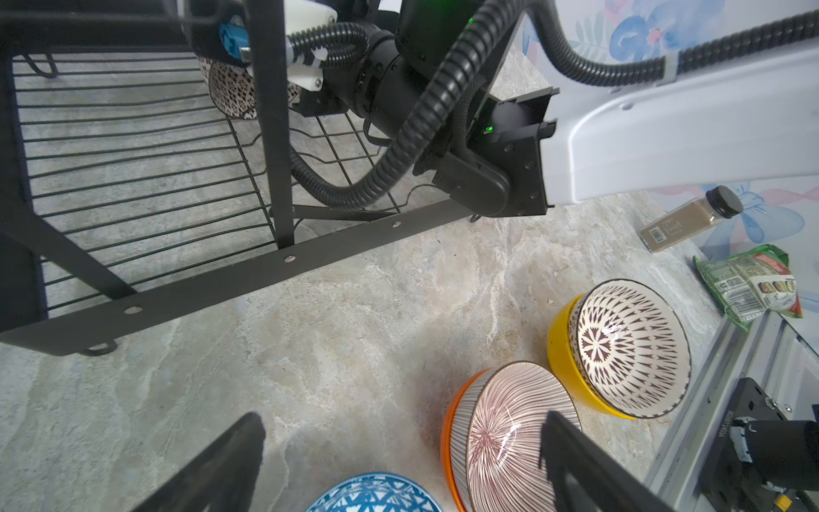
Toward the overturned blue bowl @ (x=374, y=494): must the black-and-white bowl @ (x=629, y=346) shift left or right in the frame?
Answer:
Left.
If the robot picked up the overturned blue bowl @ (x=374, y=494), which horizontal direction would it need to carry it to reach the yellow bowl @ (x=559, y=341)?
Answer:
Right.
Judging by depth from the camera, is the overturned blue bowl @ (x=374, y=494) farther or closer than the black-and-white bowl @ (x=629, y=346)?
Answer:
Closer.
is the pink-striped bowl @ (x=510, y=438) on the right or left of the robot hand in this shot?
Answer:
Right.
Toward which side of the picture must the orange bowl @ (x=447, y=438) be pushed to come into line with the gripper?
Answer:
Left.
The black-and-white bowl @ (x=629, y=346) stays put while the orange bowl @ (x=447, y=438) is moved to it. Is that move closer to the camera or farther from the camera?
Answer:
Farther.
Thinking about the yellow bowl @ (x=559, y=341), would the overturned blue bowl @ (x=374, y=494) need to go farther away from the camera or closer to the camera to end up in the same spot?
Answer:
Farther.
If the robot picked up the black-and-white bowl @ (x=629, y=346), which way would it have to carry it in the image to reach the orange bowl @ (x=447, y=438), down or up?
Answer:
Down.
